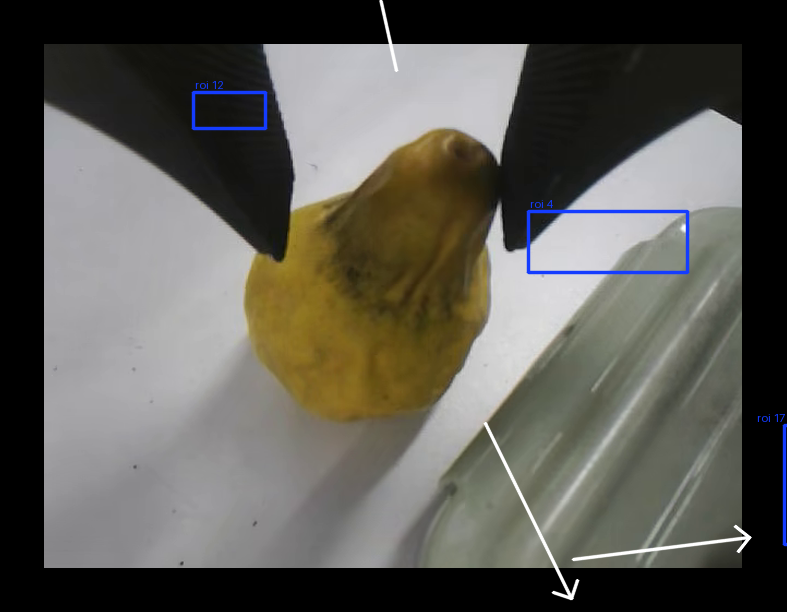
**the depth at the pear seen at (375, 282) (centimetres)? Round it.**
Looks like 12 cm.

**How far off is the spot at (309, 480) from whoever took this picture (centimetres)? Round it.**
I'd say 17 cm.

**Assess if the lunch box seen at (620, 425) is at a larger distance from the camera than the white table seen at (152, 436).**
no

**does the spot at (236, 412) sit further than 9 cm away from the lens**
yes

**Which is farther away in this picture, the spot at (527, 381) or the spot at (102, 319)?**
The spot at (102, 319) is farther.

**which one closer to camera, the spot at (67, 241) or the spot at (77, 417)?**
The nearer one is the spot at (77, 417).

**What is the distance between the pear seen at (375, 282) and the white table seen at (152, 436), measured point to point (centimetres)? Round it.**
Around 10 cm, point to point.

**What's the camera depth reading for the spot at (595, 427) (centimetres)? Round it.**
Roughly 12 cm from the viewpoint.

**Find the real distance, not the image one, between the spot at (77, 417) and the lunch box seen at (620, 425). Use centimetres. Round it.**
roughly 16 cm

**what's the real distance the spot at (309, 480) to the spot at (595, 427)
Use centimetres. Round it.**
About 9 cm, straight-line.

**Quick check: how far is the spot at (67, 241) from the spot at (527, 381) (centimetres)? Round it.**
~17 cm

